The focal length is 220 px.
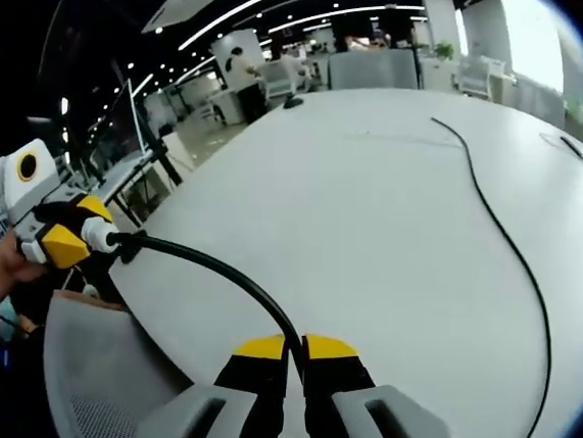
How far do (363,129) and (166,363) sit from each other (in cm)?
65.5

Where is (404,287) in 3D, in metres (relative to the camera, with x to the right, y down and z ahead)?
(0.125, 0.074, 0.206)

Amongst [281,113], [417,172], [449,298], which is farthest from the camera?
[281,113]

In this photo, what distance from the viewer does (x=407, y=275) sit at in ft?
0.707

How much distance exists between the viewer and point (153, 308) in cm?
28.5

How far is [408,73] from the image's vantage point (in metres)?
0.755

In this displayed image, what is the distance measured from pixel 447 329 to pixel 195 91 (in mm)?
5987

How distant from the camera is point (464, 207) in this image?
0.822ft

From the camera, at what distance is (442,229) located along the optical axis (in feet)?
0.790

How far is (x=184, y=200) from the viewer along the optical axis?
522 mm

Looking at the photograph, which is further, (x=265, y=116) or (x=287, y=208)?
(x=265, y=116)

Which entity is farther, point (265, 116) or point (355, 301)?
point (265, 116)

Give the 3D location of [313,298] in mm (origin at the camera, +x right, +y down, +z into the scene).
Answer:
(26, 90, 233)

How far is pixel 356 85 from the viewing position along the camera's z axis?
92.9 cm

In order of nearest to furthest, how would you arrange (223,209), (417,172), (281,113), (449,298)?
1. (449,298)
2. (417,172)
3. (223,209)
4. (281,113)

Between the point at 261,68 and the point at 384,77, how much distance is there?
2.433m

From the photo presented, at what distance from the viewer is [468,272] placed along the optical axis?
18.6 cm

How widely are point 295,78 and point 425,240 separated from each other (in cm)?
306.0

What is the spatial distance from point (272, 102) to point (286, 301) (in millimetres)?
3379

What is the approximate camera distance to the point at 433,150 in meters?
0.374

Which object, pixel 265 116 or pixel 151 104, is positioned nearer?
pixel 265 116

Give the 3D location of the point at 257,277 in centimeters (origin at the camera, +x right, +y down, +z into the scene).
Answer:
(-4.5, 7.7, 27.8)

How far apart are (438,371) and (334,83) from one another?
123.2 cm
